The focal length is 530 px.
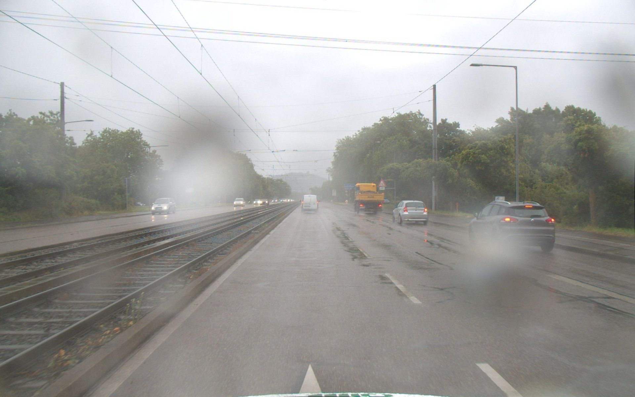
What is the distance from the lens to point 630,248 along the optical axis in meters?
15.1

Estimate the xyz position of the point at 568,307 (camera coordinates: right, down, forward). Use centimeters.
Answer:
(362, 157, 787)

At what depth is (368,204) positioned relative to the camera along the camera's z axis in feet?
173

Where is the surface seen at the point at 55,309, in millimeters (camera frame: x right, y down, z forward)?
(-4145, 1693, 8291)

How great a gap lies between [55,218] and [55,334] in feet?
138

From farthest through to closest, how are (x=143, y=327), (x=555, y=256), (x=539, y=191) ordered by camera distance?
1. (x=539, y=191)
2. (x=555, y=256)
3. (x=143, y=327)

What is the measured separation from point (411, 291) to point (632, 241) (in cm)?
1201

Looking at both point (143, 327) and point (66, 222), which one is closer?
point (143, 327)

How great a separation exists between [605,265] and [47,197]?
4499 centimetres

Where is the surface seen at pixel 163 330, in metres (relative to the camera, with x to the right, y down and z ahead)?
(-1.87, 1.51, 6.28)

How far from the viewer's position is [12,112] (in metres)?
41.5

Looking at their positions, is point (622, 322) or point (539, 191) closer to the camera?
point (622, 322)

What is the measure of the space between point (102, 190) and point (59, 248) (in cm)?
4553

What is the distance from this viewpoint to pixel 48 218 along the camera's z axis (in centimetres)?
4352

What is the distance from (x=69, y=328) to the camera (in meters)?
7.13

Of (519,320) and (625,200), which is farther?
(625,200)

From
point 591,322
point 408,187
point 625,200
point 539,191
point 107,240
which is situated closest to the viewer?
point 591,322

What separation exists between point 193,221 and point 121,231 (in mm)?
10711

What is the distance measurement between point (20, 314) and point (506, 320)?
22.0ft

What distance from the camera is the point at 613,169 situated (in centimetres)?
2197

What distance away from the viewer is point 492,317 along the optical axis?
6.97m

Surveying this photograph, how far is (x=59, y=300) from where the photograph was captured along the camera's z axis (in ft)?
29.2

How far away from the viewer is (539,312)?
24.0ft
